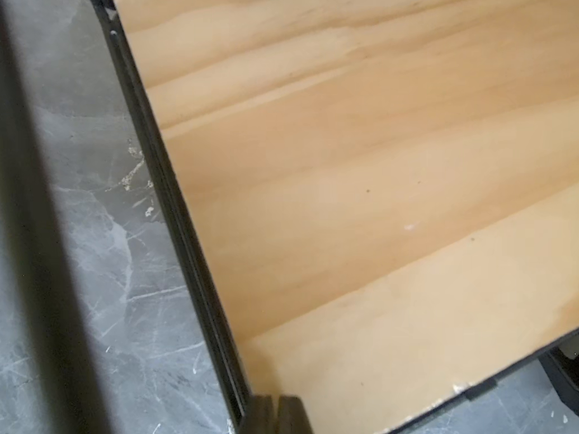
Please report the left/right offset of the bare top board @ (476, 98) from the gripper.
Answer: Looks like 7.0 cm to the right.
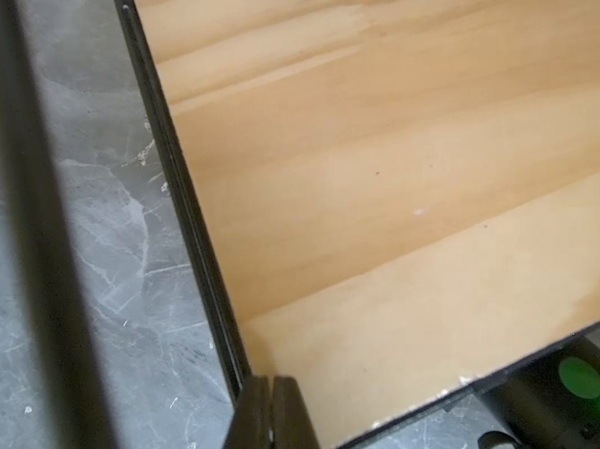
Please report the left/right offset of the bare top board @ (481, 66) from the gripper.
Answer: Looks like 7.9 cm to the right.
